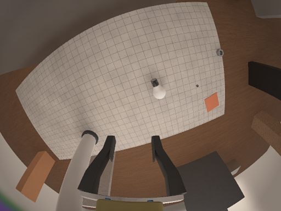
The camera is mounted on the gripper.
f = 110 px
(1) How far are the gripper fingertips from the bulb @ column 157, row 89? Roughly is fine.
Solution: 28 centimetres
